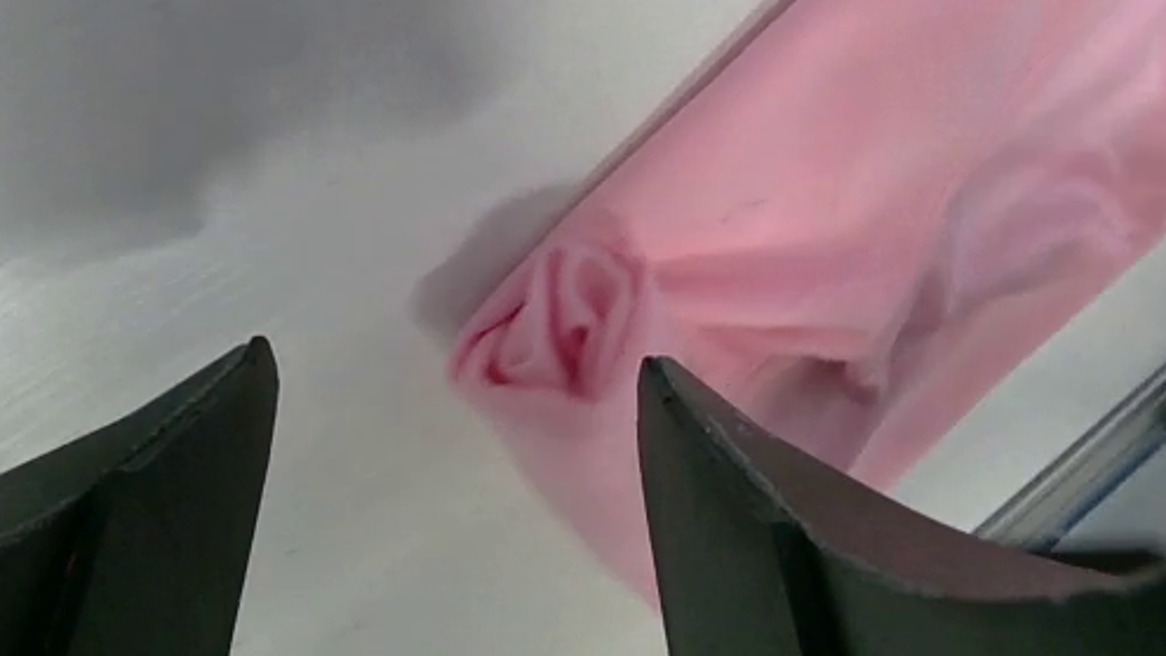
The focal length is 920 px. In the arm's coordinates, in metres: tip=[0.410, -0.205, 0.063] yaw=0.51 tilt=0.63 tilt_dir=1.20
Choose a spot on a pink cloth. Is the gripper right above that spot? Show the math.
Pink cloth: pixel (983, 114)
Going straight down, the gripper lands at: (348, 247)
Offset right in the picture ≈ 0.189 m
Offset up in the picture ≈ 0.000 m
Picture right, in the arm's axes = (cos(yaw), sin(yaw)) = (cos(0.51), sin(0.51)) = (0.873, 0.488)
Picture up, in the arm's axes = (-sin(yaw), cos(yaw)) = (-0.488, 0.873)
Move = offset right × picture right + offset up × picture up = 0.189 × (0.873, 0.488) + 0.000 × (-0.488, 0.873) = (0.165, 0.092) m
New position = tip + move = (0.410, -0.205) + (0.165, 0.092) = (0.575, -0.113) m
Distance to move = √(0.165² + 0.092²) = 0.189 m
Lined up (within 0.02 m)? 0.189 ≥ 0.02, so no
